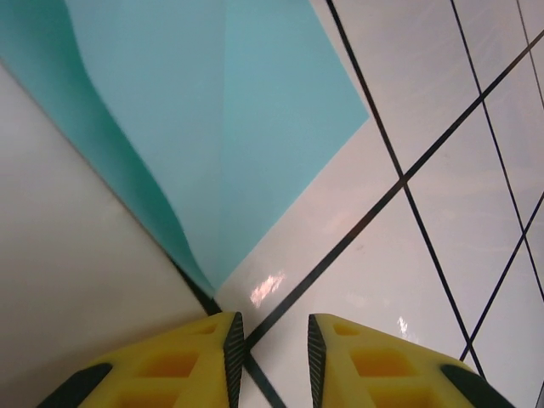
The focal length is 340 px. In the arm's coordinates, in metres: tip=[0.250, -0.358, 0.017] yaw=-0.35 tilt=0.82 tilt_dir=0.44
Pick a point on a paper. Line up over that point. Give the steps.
Paper: at (255, 127)
Where the gripper would land: (255, 321)
Gap right in the image ≈ -0.001 m
Gap up in the image ≈ 0.059 m
Image right, in the arm's axes = (cos(yaw), sin(yaw)) = (cos(-0.35), sin(-0.35)) = (0.939, -0.343)
Image up, in the arm's axes = (-sin(yaw), cos(yaw)) = (0.343, 0.939)
Move = gap right * image right + gap up * image up = -0.001 * (0.939, -0.343) + 0.059 * (0.343, 0.939) = (0.019, 0.056) m
Goal = tip + move = (0.250, -0.358) + (0.019, 0.056) = (0.269, -0.302) m
Length of the move = sqrt(0.019^2 + 0.056^2) = 0.059 m
Lined up to begin with (within 0.02 m)? 0.059 >= 0.02, so no
